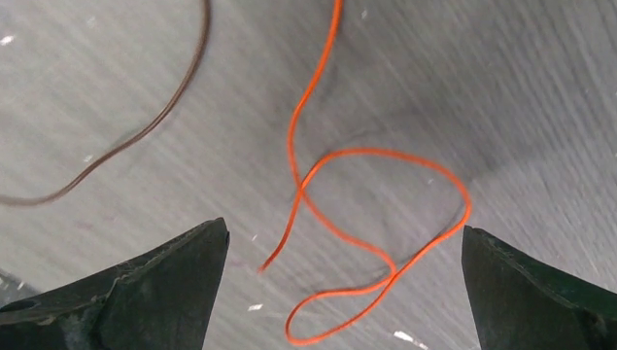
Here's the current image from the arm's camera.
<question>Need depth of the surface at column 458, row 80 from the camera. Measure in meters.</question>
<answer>Approximately 0.140 meters.</answer>
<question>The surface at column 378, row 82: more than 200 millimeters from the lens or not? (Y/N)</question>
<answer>N.</answer>
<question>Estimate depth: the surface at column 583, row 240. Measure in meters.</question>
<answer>Approximately 0.173 meters.</answer>
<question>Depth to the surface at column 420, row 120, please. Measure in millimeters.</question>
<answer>Approximately 151 millimeters.</answer>
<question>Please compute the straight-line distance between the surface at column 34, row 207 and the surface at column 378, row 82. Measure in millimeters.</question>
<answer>Approximately 169 millimeters.</answer>
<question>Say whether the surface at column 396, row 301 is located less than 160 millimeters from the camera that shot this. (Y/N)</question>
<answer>N.</answer>
